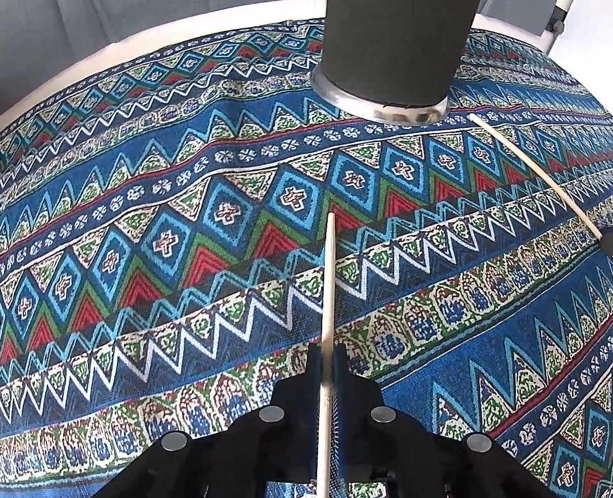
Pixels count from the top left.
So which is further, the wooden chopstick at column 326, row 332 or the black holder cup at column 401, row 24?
the black holder cup
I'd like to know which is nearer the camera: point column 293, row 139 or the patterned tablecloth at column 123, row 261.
the patterned tablecloth at column 123, row 261
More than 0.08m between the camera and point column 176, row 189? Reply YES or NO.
YES
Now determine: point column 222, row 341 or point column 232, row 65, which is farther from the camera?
point column 232, row 65
